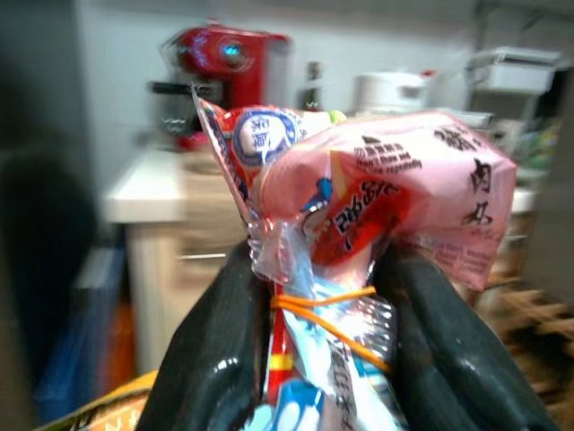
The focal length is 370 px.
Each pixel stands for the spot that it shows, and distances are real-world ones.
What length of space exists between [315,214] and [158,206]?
0.47 meters

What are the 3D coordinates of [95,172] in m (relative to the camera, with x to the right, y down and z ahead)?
(-0.501, -0.111, 0.942)

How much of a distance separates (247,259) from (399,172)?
0.03m

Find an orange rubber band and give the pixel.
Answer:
(309, 315)

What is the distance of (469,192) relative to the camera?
0.07 m

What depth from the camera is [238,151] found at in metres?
0.08

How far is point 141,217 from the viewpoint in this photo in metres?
0.50

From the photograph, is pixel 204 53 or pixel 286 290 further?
pixel 204 53

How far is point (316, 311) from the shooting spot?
0.221 ft

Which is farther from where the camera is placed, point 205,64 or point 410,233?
point 205,64

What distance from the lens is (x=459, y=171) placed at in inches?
2.80

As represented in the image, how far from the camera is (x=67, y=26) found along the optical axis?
2.592 ft

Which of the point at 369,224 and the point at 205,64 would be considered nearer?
the point at 369,224

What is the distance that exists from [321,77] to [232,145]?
104.5 cm

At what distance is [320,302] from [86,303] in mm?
444

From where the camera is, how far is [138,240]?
0.52 m

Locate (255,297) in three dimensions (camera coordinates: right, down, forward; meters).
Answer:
(-0.006, 0.015, 0.067)

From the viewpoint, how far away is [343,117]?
3.48 inches
